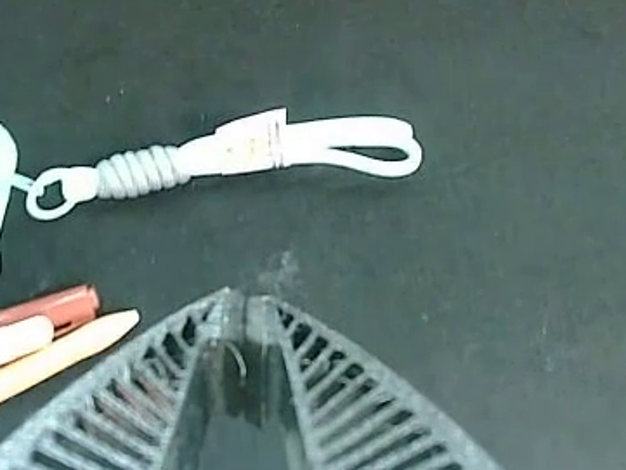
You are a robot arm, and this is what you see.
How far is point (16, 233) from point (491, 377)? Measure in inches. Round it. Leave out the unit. 8
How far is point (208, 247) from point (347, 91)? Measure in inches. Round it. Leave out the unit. 3
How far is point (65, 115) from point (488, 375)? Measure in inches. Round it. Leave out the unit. 8
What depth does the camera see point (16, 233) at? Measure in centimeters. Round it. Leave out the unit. 30
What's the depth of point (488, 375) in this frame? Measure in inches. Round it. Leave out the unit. 12
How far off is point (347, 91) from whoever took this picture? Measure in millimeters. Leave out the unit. 324
